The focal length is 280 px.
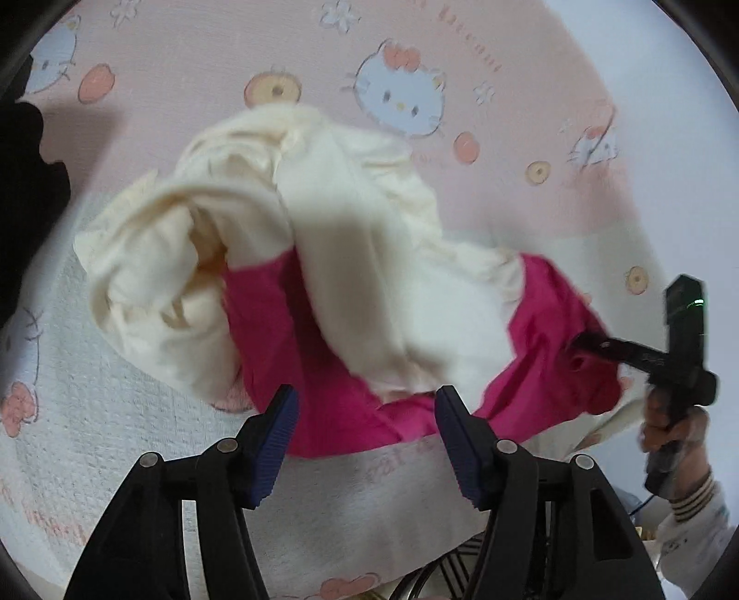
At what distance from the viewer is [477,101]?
1.019 feet

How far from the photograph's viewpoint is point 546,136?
369 millimetres

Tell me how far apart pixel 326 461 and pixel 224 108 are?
0.339 metres

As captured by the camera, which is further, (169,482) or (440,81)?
(440,81)

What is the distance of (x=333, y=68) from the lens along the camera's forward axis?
0.759 ft

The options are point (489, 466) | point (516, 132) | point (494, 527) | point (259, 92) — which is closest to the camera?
point (494, 527)

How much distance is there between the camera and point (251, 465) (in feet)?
0.228

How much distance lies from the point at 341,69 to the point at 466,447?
14.16 inches

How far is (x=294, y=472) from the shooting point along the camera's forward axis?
17.8 centimetres

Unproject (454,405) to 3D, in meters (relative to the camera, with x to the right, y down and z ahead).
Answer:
(0.031, 0.034, 0.096)

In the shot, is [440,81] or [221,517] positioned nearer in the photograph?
[221,517]

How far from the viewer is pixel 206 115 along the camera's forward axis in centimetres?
20.1

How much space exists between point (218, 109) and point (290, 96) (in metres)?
0.078

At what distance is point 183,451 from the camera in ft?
0.470

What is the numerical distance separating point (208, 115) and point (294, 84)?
0.318 feet

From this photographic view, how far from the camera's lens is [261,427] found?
0.274ft

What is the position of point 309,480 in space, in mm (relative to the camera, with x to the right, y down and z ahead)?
(-43, 125, 180)
